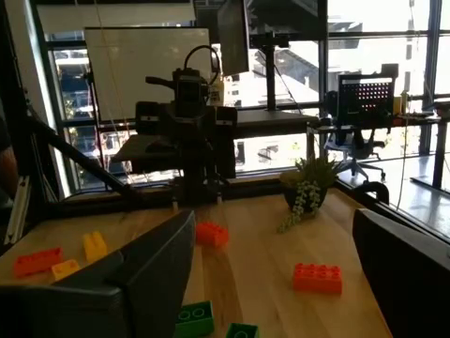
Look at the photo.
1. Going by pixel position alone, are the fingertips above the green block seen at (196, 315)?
Yes.
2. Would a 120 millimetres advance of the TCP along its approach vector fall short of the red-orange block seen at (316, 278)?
yes
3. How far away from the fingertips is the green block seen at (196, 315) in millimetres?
Roughly 286 millimetres.
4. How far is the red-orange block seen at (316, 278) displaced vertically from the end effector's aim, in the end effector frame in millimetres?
Around 220 millimetres down, I think.
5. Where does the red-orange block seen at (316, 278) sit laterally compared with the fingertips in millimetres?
Approximately 78 millimetres right.
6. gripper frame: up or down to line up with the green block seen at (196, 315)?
Move the gripper down.
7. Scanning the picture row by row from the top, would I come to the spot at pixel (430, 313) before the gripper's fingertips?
No.
